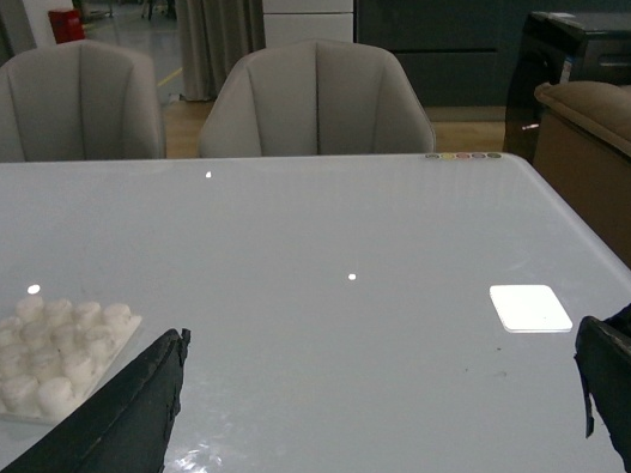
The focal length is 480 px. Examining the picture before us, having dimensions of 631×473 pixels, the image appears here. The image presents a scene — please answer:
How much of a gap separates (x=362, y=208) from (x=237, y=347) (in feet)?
1.036

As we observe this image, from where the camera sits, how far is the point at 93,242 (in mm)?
644

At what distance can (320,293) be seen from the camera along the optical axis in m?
0.542

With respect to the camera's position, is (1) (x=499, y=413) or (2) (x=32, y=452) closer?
(2) (x=32, y=452)

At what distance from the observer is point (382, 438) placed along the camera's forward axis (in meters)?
0.383

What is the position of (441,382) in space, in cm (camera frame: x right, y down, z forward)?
(11.3, 13.1, 42.9)

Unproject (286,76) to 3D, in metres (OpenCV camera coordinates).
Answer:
(-0.057, -0.316, 0.933)

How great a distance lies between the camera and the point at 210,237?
0.647 meters

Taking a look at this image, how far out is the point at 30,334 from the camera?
1.377 feet

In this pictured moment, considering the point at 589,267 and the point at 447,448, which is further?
the point at 589,267

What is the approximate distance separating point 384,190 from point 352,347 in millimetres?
347

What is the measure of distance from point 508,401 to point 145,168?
2.260 feet

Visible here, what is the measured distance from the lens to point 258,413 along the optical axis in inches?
15.89

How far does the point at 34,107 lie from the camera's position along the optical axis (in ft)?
3.262

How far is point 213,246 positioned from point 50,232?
0.786 feet

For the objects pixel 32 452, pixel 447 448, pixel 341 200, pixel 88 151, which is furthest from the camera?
pixel 88 151

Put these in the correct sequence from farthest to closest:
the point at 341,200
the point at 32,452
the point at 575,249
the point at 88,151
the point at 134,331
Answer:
1. the point at 88,151
2. the point at 341,200
3. the point at 575,249
4. the point at 134,331
5. the point at 32,452

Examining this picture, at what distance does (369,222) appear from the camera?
67.5 cm

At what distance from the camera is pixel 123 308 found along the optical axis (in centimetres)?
45.8

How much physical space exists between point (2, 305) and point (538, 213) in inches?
27.53

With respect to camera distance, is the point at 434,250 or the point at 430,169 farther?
the point at 430,169

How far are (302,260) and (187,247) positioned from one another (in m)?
0.155

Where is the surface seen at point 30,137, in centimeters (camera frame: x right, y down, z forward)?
(-61.4, -21.4, 102.2)
